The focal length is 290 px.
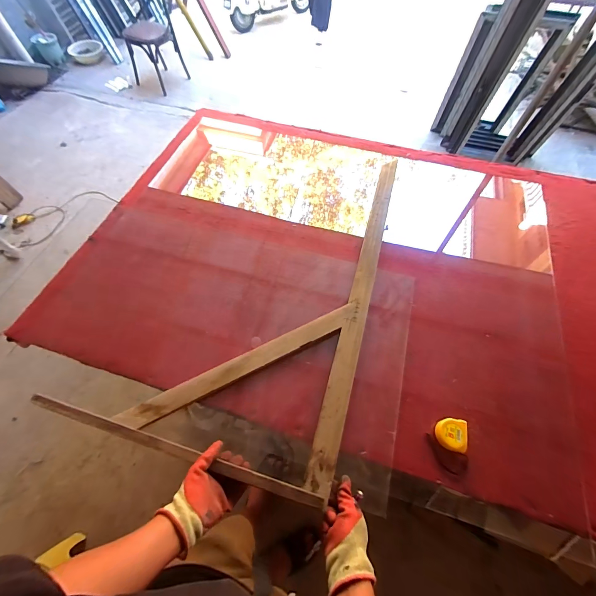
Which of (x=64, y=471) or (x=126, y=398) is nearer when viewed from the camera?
(x=64, y=471)

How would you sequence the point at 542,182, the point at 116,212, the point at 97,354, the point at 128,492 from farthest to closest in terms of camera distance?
1. the point at 128,492
2. the point at 542,182
3. the point at 116,212
4. the point at 97,354

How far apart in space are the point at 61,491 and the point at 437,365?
6.002 ft

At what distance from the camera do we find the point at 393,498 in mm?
1420

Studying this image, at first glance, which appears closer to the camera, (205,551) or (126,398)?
(205,551)

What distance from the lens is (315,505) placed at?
613mm

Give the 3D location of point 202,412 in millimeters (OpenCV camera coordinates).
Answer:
(-476, 573, 1465)

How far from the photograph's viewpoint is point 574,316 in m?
1.042

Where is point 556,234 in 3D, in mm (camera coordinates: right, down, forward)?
(940, -230, 1063)

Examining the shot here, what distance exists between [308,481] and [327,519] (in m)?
0.078

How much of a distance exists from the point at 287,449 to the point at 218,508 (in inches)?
7.26

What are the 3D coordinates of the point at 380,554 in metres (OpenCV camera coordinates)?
(0.387, 1.205, 1.374)

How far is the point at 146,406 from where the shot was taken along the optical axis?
28.69 inches

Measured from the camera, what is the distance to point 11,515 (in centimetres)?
137.4

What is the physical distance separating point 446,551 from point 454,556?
3.3 centimetres

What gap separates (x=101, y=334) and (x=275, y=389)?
54.4 cm

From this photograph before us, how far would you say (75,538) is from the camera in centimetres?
129.3

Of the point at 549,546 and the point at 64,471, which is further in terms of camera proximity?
the point at 64,471

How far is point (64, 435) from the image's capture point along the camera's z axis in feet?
5.022

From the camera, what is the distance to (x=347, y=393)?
0.739 m

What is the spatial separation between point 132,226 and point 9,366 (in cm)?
133.7

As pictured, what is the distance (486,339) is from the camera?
850mm

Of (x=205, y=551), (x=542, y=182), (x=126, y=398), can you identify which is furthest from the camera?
(x=126, y=398)
